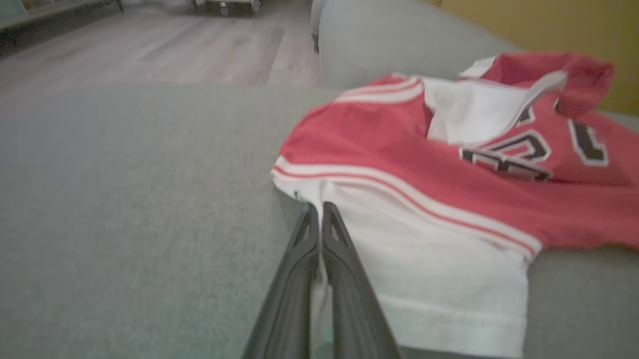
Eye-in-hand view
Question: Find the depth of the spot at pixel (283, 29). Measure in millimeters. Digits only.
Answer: 1893

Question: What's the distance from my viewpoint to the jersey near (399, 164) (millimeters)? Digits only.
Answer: 159

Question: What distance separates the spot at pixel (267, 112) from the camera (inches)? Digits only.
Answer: 9.4

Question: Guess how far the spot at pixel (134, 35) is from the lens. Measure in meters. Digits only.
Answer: 1.549

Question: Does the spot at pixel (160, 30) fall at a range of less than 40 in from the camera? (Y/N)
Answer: N

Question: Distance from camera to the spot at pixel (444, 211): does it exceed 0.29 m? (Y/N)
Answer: N

